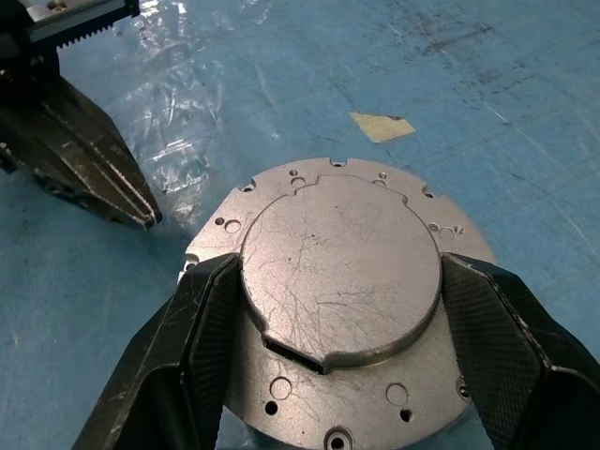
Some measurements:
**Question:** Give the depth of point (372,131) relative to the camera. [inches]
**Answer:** about 7.6 in

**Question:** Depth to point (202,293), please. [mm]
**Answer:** about 76 mm

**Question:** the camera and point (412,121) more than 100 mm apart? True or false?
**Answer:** true

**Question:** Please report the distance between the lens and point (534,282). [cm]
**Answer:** about 14.0 cm

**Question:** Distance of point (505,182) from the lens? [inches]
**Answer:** about 6.6 in

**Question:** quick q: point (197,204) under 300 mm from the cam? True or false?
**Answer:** true

